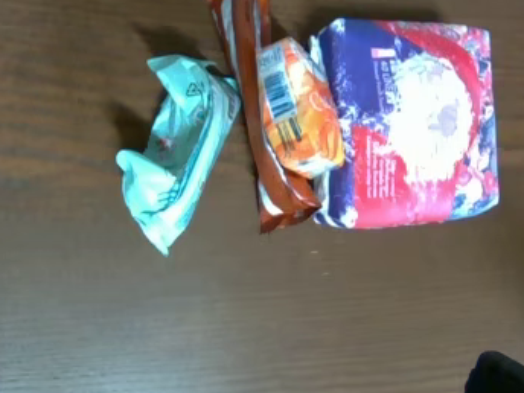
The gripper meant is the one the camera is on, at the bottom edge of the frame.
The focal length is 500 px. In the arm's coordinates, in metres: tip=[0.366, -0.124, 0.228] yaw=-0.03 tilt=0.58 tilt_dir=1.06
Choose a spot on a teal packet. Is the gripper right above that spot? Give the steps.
Teal packet: at (165, 171)
Going straight down, the gripper lands at: (119, 272)
Offset right in the picture ≈ 0.019 m
Offset up in the picture ≈ 0.062 m
Picture right, in the arm's axes = (cos(yaw), sin(yaw)) = (cos(-0.03), sin(-0.03)) = (1.000, -0.030)
Picture up, in the arm's axes = (-sin(yaw), cos(yaw)) = (0.030, 1.000)
Move = offset right × picture right + offset up × picture up = 0.019 × (1.000, -0.030) + 0.062 × (0.030, 1.000) = (0.021, 0.061) m
New position = tip + move = (0.366, -0.124) + (0.021, 0.061) = (0.387, -0.063) m
Distance to move = √(0.021² + 0.061²) = 0.065 m
Lined up (within 0.02 m)? 0.065 ≥ 0.02, so no
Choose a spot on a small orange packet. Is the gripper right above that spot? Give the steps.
Small orange packet: at (303, 133)
Going straight down, the gripper lands at: (119, 272)
Offset right in the picture ≈ 0.093 m
Offset up in the picture ≈ 0.084 m
Picture right, in the arm's axes = (cos(yaw), sin(yaw)) = (cos(-0.03), sin(-0.03)) = (1.000, -0.030)
Picture up, in the arm's axes = (-sin(yaw), cos(yaw)) = (0.030, 1.000)
Move = offset right × picture right + offset up × picture up = 0.093 × (1.000, -0.030) + 0.084 × (0.030, 1.000) = (0.096, 0.081) m
New position = tip + move = (0.366, -0.124) + (0.096, 0.081) = (0.462, -0.043) m
Distance to move = √(0.096² + 0.081²) = 0.126 m
Lined up (within 0.02 m)? 0.126 ≥ 0.02, so no
